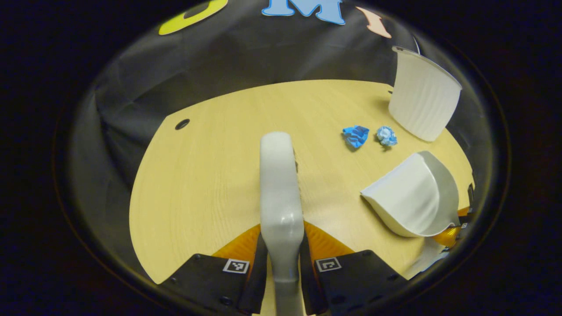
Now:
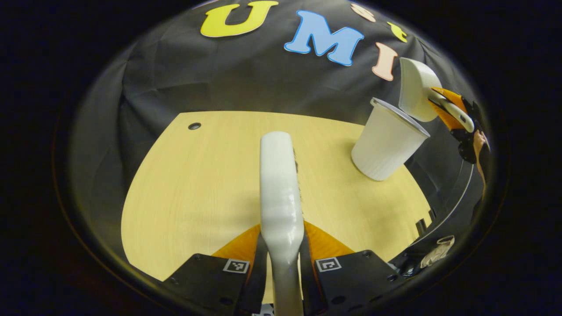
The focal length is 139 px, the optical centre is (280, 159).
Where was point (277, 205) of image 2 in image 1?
moved
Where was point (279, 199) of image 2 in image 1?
moved
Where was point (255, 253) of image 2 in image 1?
on the gripper
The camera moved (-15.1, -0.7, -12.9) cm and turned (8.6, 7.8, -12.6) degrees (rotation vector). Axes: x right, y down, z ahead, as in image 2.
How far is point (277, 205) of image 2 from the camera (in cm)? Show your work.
In image 1: it moved, so can't triangulate
Estimated depth ≈ 11.4 cm
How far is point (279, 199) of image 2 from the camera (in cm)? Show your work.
In image 1: it moved, so can't triangulate
Estimated depth ≈ 11.7 cm
